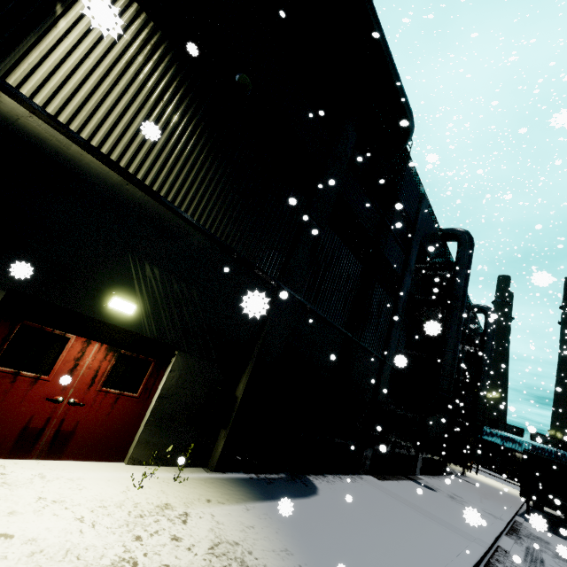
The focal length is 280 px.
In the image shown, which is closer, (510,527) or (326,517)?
(326,517)

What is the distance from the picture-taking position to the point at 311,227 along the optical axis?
899cm

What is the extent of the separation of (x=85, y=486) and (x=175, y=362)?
2377mm

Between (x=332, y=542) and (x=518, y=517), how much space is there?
778 inches

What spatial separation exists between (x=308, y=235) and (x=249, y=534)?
284 inches

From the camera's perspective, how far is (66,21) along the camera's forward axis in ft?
15.0

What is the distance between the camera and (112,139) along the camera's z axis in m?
5.10

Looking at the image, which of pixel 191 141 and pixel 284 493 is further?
pixel 284 493

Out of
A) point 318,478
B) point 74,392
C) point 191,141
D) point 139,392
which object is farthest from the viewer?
point 318,478

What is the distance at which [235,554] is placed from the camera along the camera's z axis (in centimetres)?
412

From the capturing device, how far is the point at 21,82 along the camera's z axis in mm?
4227

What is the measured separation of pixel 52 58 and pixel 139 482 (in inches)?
285

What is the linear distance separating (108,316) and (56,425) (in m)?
1.94

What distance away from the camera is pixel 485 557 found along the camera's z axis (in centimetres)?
838

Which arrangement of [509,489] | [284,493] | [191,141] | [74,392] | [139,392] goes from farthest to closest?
[509,489] > [284,493] > [191,141] > [139,392] > [74,392]

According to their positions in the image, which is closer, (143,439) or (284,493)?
(143,439)

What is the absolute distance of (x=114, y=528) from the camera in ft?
12.3

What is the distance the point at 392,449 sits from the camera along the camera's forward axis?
1497 cm

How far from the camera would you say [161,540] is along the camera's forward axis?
12.6 ft

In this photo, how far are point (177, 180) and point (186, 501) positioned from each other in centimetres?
615

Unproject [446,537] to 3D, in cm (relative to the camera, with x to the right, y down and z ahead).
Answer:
(477, 740, 827)

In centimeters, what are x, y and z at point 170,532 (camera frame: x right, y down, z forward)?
(-162, 357, 408)

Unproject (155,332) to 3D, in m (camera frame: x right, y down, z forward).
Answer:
(-2.62, 1.01, 5.80)
